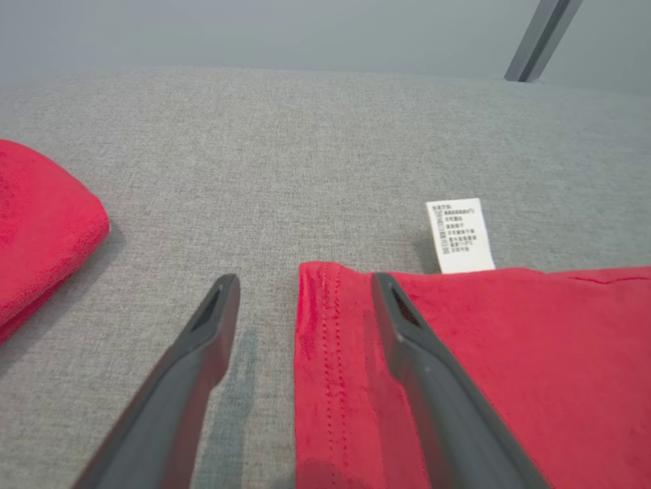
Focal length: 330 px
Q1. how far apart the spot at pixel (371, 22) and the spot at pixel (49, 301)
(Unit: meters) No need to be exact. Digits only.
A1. 0.52

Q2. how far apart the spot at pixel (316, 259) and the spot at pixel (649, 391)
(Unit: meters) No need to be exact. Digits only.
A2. 0.13

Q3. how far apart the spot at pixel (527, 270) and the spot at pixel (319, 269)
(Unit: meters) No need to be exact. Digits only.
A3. 0.09

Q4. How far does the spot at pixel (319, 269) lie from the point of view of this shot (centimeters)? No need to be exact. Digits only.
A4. 14

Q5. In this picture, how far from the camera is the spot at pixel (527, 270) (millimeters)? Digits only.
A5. 144

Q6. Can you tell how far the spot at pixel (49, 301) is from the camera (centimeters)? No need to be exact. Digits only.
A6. 14

